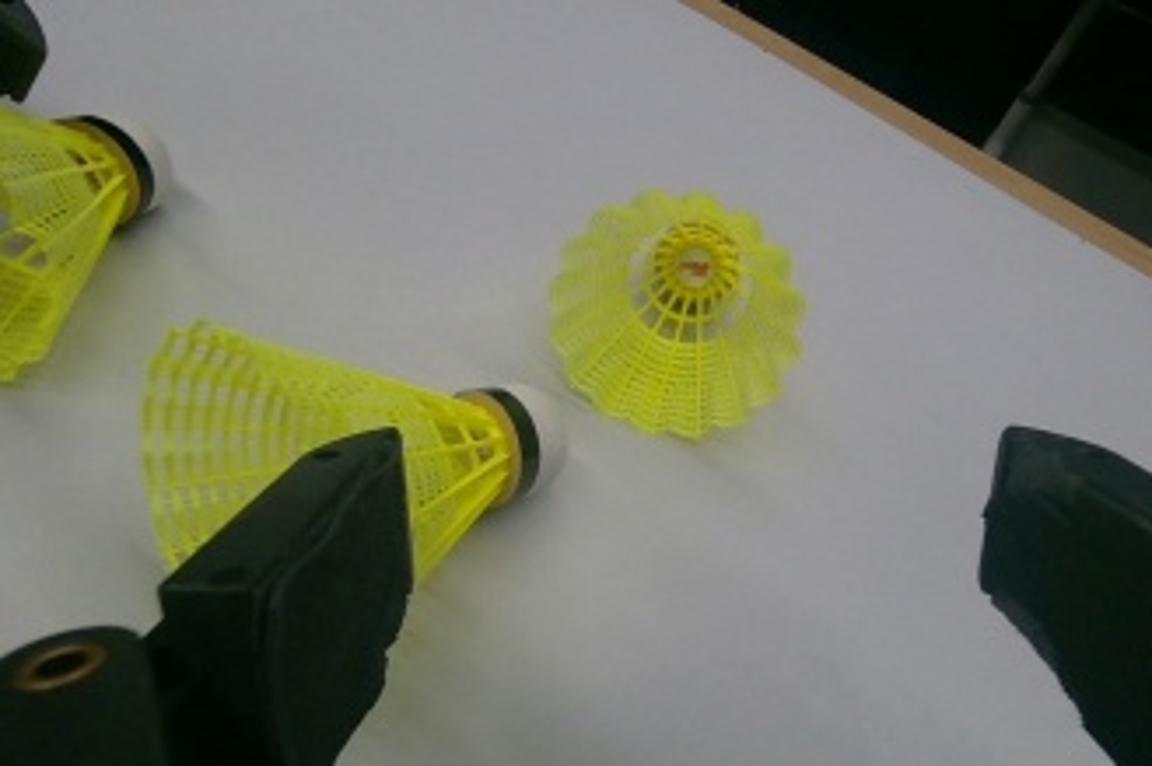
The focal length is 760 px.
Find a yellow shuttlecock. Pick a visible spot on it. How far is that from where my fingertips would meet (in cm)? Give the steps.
Where the fingertips would meet: at (689, 464), depth ≈ 11.2 cm
Yellow shuttlecock: at (677, 306), depth ≈ 23.8 cm
Forward = object depth - fingertip depth = 23.8 - 11.2 = 12.6 cm
Right of the fingertips ≈ 0.6 cm
Down from the fingertips ≈ -4.2 cm
Total distance = √(forward² + right² + down²) = √(12.6² + 0.6² + (-4.2)²) = 13.3 cm
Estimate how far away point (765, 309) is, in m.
0.201
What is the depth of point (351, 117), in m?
0.272
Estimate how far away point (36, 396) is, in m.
0.164
